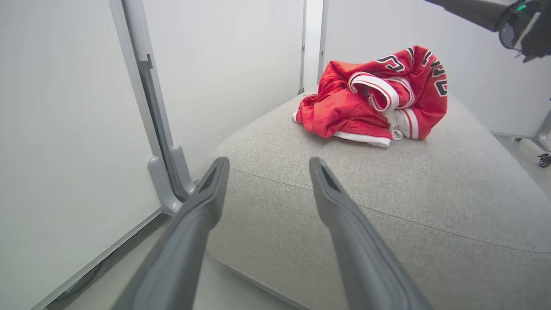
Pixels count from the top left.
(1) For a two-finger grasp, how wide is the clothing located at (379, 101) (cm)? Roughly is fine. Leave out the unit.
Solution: 14
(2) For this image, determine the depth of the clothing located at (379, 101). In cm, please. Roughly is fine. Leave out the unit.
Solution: 32
